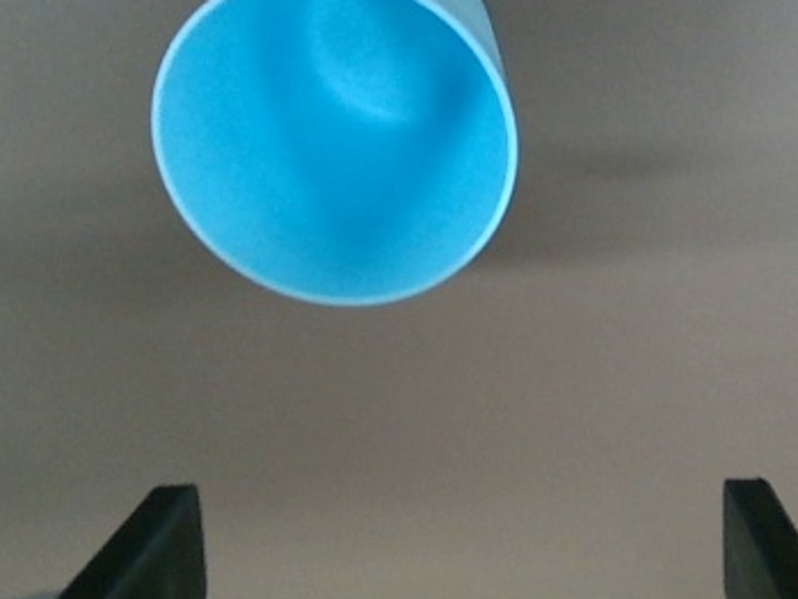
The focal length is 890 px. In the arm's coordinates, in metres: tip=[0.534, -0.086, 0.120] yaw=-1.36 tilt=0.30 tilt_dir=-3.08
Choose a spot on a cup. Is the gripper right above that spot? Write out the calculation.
Cup: pixel (339, 138)
Spot straight below the gripper: (504, 197)
Gap right in the image ≈ -0.047 m
Gap up in the image ≈ 0.024 m
Image right, in the arm's axes = (cos(yaw), sin(yaw)) = (cos(-1.36), sin(-1.36)) = (0.209, -0.978)
Image up, in the arm's axes = (-sin(yaw), cos(yaw)) = (0.978, 0.209)
Move = gap right * image right + gap up * image up = -0.047 * (0.209, -0.978) + 0.024 * (0.978, 0.209) = (0.014, 0.051) m
Target = tip + move = (0.534, -0.086) + (0.014, 0.051) = (0.548, -0.035) m
Length of the move = sqrt(0.014^2 + 0.051^2) = 0.053 m
Lined up (within 0.02 m)? 0.053 >= 0.02, so no
